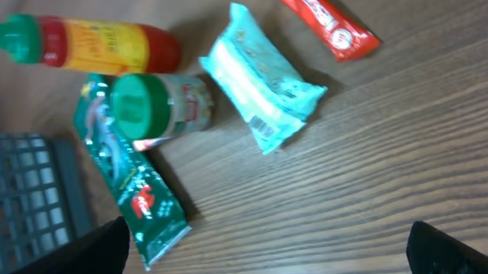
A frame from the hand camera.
1. To reach the barcode, which way would the red sachet need to slide across the image, right or left?
Left.
2. Direction check: does moving the barcode to the green packet mean going left or right in the image?
Left.
3. is the robot hand on the right or left of the green-lidded jar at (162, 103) in this shot?
Right.
4. hey, quick one: if someone slid the green packet over to the barcode, would it be getting closer to the camera or farther from it?
Closer.
5. Depth from the camera, the green packet as reference: is the red sachet farther or closer?
Closer.
6. would the green packet travel farther from the camera or closer to it on its way to the green-lidded jar?
Closer.
7. Which way does the green-lidded jar have to go in the picture to reach the green packet? Up or down?
Down.
8. Which vertical direction in the image leads the gripper toward the red sachet?
Up.
